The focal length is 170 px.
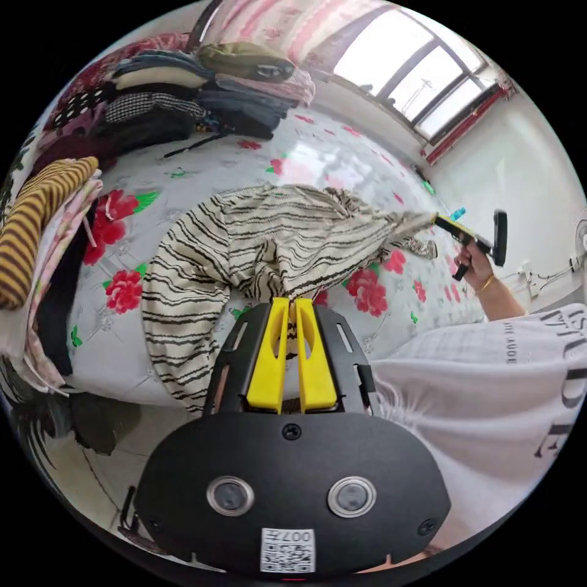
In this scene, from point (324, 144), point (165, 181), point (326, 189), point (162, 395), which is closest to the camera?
point (162, 395)

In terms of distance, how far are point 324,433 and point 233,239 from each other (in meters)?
0.35

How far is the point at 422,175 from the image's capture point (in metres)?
1.70

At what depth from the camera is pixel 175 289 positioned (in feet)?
0.81

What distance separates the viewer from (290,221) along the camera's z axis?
14.89 inches

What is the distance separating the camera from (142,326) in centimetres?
21.8

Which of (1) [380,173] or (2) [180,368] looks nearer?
(2) [180,368]

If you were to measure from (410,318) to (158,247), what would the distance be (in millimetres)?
696

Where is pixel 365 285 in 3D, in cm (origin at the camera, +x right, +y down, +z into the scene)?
(18.5, -3.3, 43.3)

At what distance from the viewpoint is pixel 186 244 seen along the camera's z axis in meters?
0.28

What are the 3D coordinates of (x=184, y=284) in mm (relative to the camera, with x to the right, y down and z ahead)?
(-196, -24, 264)

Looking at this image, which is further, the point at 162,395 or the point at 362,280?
the point at 362,280

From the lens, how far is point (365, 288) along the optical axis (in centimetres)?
43.0

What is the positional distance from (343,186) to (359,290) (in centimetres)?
46.4

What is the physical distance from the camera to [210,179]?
367mm

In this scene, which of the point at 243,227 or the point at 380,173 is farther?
the point at 380,173

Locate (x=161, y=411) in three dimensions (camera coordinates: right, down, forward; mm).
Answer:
(-237, 199, 204)

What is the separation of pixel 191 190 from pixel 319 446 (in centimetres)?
51.1

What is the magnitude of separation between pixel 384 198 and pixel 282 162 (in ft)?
1.80

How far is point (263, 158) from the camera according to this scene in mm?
476

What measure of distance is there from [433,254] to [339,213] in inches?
25.26

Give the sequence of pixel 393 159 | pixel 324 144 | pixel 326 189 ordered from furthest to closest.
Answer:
pixel 393 159, pixel 324 144, pixel 326 189

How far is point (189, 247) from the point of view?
27.8cm
